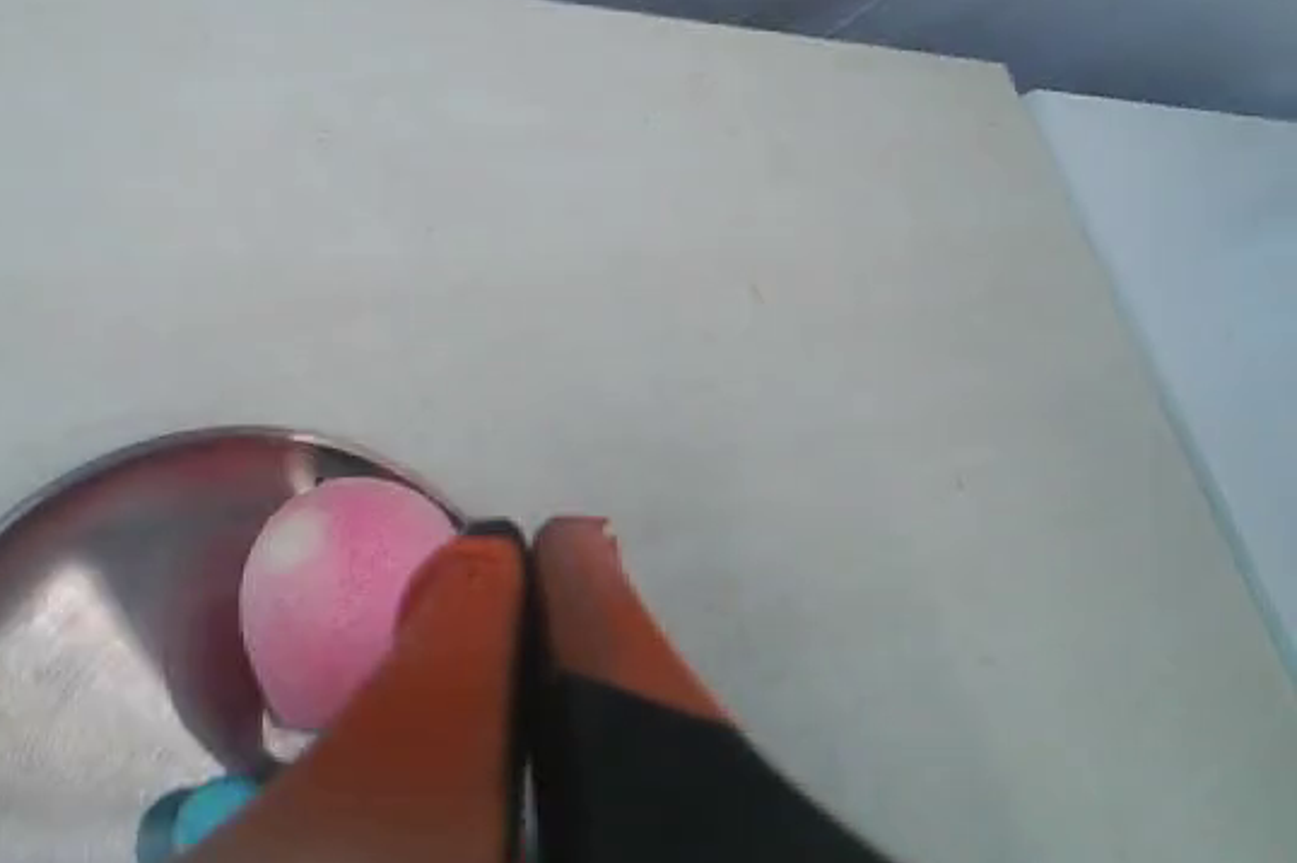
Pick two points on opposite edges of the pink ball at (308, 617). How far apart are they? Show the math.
Physical size ≈ 7.8 cm
Opposite edges: (263, 695), (387, 483)
Size in pixels = sqrt((387 - 263)^2 + (695 - 483)^2) = 246 px
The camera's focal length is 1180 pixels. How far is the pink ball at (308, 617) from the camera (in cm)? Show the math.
Distance from the camera = focal length * physical size / size in pixels = 1180 * 7.8 / 246 = 37.4 cm
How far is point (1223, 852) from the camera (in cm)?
72.6
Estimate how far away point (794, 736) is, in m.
0.554
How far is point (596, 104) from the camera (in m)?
0.670
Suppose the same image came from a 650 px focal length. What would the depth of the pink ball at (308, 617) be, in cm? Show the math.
Distance from the camera = focal length * physical size / size in pixels = 650 * 7.8 / 246 = 20.6 cm
